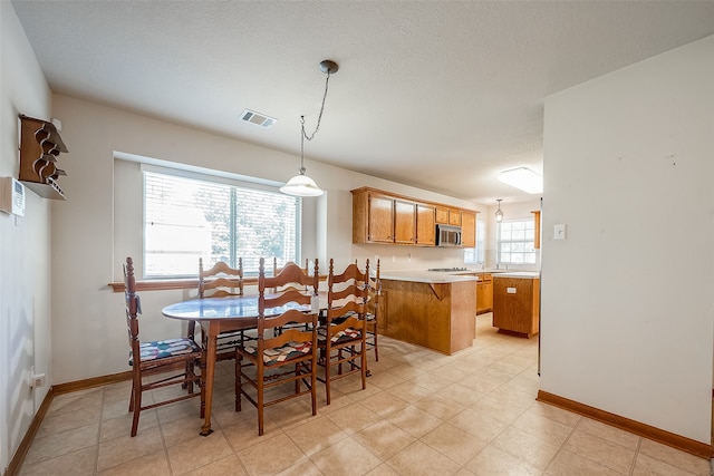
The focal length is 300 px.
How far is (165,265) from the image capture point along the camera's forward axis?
3211mm

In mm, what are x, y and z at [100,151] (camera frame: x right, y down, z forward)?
(-2320, -789, 2689)

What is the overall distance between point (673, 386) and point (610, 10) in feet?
7.52

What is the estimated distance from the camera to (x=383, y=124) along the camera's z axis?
3.09 metres

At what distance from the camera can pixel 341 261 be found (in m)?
4.48

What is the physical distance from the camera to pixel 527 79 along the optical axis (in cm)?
226

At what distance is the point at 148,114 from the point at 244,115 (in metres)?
0.92

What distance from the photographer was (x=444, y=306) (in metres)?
3.54

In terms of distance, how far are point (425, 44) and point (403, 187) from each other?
141 inches

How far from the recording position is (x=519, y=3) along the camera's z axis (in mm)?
1577

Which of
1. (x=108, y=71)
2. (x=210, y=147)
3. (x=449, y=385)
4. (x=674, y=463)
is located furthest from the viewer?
(x=210, y=147)

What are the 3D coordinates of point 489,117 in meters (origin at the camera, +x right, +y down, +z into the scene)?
(1.29, -1.18, 2.90)

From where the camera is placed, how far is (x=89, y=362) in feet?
8.57

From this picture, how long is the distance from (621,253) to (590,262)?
194mm

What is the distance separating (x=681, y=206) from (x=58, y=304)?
184 inches

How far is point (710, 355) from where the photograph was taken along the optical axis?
1784mm

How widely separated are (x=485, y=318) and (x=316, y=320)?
455 centimetres

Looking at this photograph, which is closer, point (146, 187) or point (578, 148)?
point (578, 148)

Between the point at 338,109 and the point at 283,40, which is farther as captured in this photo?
the point at 338,109

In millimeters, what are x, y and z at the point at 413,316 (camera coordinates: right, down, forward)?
(745, 1033, 3926)

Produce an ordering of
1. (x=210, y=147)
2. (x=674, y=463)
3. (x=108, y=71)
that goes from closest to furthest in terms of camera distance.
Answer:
1. (x=674, y=463)
2. (x=108, y=71)
3. (x=210, y=147)

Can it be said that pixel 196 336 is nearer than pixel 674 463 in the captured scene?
No

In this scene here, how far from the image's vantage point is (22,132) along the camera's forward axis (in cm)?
182
